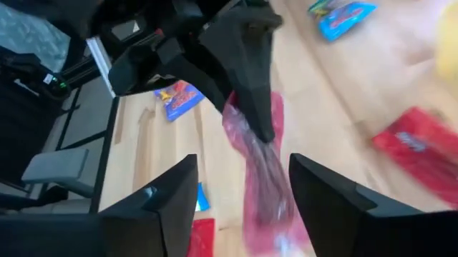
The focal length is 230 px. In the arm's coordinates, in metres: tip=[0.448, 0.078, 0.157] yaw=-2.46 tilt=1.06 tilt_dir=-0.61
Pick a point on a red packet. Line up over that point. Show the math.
Red packet: pixel (417, 141)
Where the gripper would land: (280, 199)
Error right in the image ≈ 0.112 m
Error up in the image ≈ 0.069 m
Image right, in the arm's axes = (cos(yaw), sin(yaw)) = (cos(-2.46), sin(-2.46)) = (-0.777, -0.630)
Image up, in the arm's axes = (-sin(yaw), cos(yaw)) = (0.630, -0.777)
Move = error right × image right + error up × image up = 0.112 × (-0.777, -0.630) + 0.069 × (0.630, -0.777) = (-0.044, -0.124) m
Goal = tip + move = (0.448, 0.078) + (-0.044, -0.124) = (0.404, -0.046) m
Distance to move = √((-0.044)² + (-0.124)²) = 0.132 m
Already lined up (within 0.02 m)? 0.132 ≥ 0.02, so no
